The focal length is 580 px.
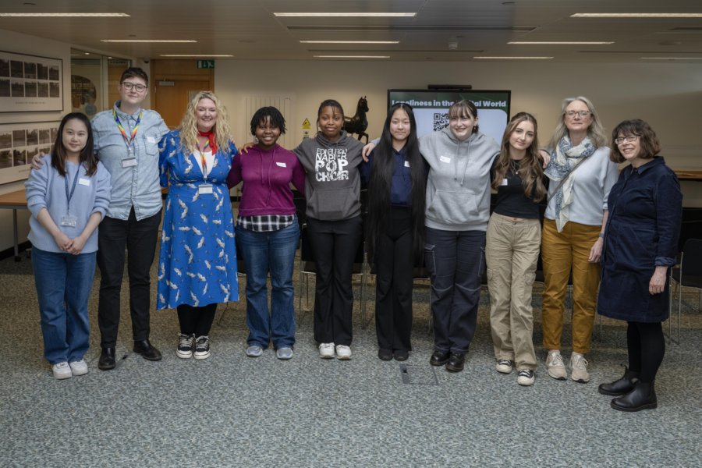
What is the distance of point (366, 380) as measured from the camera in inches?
132

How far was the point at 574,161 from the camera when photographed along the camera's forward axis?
3270 millimetres

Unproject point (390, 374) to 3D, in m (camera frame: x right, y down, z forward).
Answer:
(0.24, 0.84, 3.46)

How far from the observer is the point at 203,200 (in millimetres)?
3391

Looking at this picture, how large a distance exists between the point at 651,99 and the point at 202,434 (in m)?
10.3

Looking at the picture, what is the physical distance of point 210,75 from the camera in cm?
1079

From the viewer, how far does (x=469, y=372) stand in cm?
350

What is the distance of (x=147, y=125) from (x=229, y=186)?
0.60 metres

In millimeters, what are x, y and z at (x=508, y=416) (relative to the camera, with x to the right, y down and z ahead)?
(800, 927, 2947)

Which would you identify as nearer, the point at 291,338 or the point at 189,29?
the point at 291,338

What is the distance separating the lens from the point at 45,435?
2664 mm

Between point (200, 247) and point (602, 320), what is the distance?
320 cm

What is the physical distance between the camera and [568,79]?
10.4 meters

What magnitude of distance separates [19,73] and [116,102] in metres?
4.04

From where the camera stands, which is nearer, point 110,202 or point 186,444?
point 186,444

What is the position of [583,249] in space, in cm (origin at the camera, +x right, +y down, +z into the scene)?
(133, 9, 331)

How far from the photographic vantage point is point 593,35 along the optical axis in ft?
21.8

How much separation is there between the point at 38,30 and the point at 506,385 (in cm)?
632

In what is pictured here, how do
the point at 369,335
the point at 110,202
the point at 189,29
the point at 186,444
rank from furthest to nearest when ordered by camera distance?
1. the point at 189,29
2. the point at 369,335
3. the point at 110,202
4. the point at 186,444

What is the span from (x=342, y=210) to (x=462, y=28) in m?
3.84

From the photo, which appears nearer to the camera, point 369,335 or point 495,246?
point 495,246

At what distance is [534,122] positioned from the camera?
3.26m

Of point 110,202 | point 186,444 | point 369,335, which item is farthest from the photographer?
point 369,335
